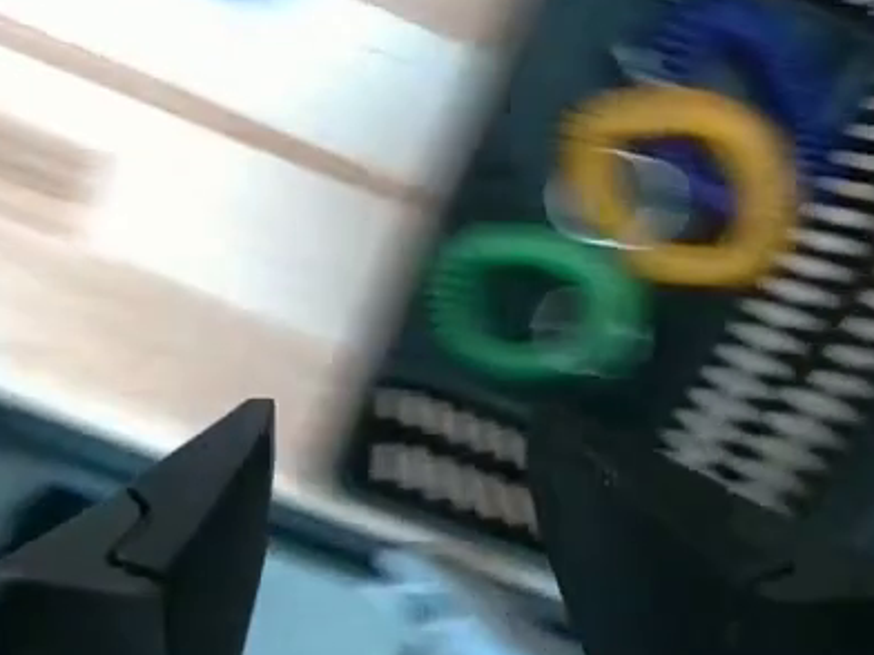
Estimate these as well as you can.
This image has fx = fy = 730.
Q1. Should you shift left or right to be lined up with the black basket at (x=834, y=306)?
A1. right

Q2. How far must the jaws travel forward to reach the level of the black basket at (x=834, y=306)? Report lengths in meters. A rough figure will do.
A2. 0.06

